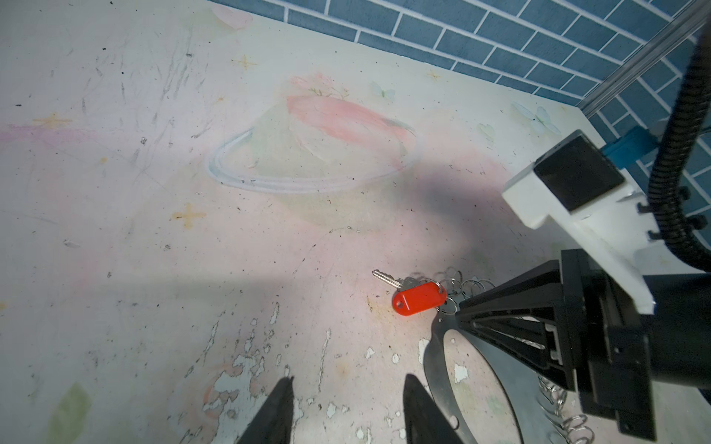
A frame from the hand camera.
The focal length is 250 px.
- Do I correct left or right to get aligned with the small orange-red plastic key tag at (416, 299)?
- Right.
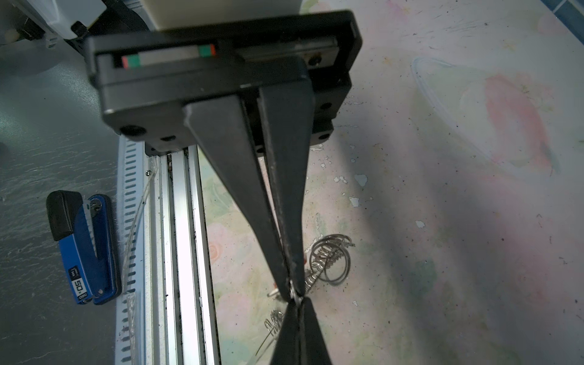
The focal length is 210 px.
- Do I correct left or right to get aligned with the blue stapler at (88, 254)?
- Left.
